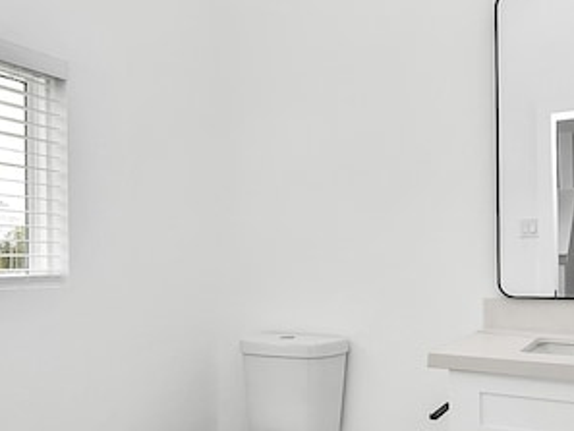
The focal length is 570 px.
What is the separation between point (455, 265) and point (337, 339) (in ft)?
1.69

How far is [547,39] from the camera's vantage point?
5.68 feet

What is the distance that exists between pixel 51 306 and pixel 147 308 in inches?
14.9

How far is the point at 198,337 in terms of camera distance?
2.30m

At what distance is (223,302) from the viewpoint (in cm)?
239

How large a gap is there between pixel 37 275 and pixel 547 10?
1.75 meters

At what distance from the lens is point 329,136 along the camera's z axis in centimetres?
216

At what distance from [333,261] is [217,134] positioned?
754 millimetres

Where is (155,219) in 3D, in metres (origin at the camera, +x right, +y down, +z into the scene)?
(-0.48, 0.02, 2.17)

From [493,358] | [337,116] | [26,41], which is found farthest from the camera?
[337,116]

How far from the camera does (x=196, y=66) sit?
7.83 ft

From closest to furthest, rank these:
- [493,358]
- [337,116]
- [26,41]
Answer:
[493,358] → [26,41] → [337,116]

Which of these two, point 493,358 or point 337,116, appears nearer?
point 493,358

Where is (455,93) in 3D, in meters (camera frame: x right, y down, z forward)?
(0.56, -0.40, 1.89)

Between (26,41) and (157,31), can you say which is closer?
(26,41)

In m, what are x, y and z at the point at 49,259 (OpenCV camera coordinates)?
(-0.75, 0.15, 1.89)

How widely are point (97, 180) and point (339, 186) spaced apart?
2.74 ft

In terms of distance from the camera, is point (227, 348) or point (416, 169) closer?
point (416, 169)

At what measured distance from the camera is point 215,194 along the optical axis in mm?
2411

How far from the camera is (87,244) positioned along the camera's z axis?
1938mm

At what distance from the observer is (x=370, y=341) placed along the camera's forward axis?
79.1 inches

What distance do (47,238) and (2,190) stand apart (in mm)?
191

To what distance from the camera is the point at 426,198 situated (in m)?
1.92
